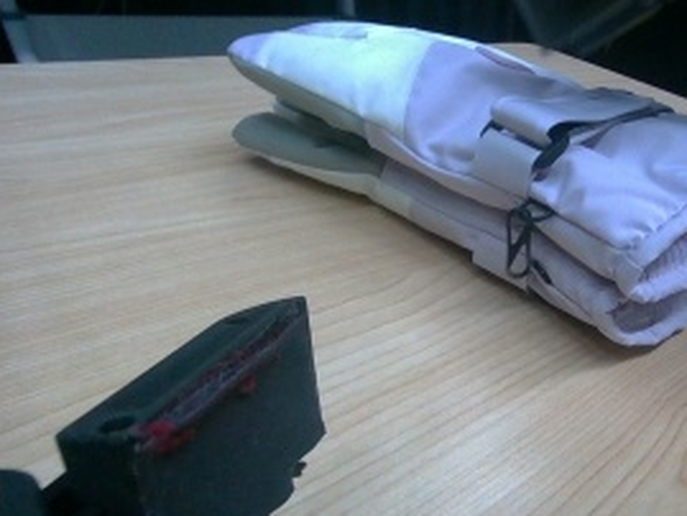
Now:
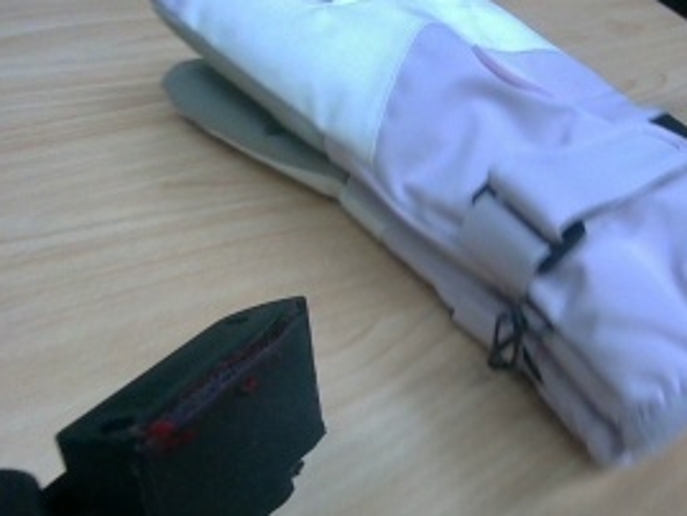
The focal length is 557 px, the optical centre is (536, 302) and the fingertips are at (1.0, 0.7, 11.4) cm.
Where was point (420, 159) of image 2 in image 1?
[439, 125]
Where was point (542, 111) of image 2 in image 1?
[529, 80]
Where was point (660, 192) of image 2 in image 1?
[628, 124]
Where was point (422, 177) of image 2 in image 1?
[441, 137]
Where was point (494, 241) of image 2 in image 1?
[498, 159]
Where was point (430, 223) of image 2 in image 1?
[449, 166]
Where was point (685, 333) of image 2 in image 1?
[657, 196]
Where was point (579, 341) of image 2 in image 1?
[572, 212]
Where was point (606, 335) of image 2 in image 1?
[592, 201]
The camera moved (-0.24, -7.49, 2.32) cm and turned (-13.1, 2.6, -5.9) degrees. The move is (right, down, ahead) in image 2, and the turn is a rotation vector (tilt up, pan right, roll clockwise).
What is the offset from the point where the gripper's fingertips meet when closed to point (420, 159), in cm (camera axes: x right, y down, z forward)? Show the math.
Match in image 1: (439, 125)
Lens distortion: small
With the camera's turn undone = (439, 125) rotated by (13.1, -2.6, 5.9) degrees = (428, -43)
Disparity in y = -43 - 159 = -202 px
Pixels from centre = -43 - 302 = -345 px
Depth = (focal length · move down - pixels from centre · move ahead) / disparity = (557 · (-7.49) - (-345) · 2.32) / (-202) = (-4171.93 - (-800.4)) / (-202) = -3371.53 / (-202) = 16.7 cm
Right of the camera = (x - centre x) · depth / focal length = (420 - 536) · 16.7 / 557 = -3.5 cm
Down from the camera = (y - centre y) · depth / focal length = (159 - 302) · 16.7 / 557 = -4.3 cm
From the fingertips = (right, down, depth) - fingertips = (-3.5, -4.3, 16.7) - (1.0, 0.7, 11.4) = (-4.5, -5.0, 5.3) cm
Would closing now pinch that exact spot? no
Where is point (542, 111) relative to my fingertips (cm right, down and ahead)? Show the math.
Match in image 1: (529, 80)
Lens distortion: small
With the camera's turn undone = (529, 80) rotated by (13.1, -2.6, 5.9) degrees = (534, -86)
Disparity in y = -86 - 111 = -197 px
Pixels from centre = -86 - 302 = -388 px
Depth = (focal length · move down - pixels from centre · move ahead) / disparity = (557 · (-7.49) - (-388) · 2.32) / (-197) = (-4171.93 - (-900.16)) / (-197) = -3271.77 / (-197) = 16.6 cm
Right of the camera = (x - centre x) · depth / focal length = (542 - 536) · 16.6 / 557 = 0.2 cm
Down from the camera = (y - centre y) · depth / focal length = (111 - 302) · 16.6 / 557 = -5.7 cm
From the fingertips = (right, down, depth) - fingertips = (0.2, -5.7, 16.6) - (1.0, 0.7, 11.4) = (-0.8, -6.4, 5.2) cm
Would closing now pinch that exact spot? no
